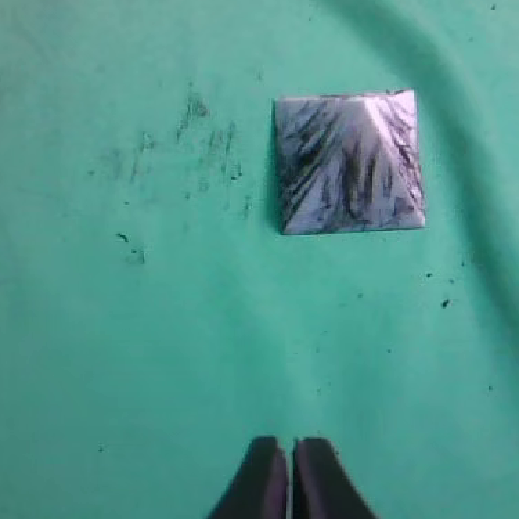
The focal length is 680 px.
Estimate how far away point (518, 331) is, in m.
0.278
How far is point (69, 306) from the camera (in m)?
0.276
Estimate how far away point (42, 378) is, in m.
0.270
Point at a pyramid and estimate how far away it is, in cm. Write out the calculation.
Position in the image: (349, 176)
Edges: (279, 167), (418, 158)
Size in the image = sqrt((418 - 279)**2 + (167 - 158)**2) = 139 px
True size ~ 5.9 cm
Distance = focal length * true size / size in the image = 680 * 5.9 / 139 = 28.9 cm
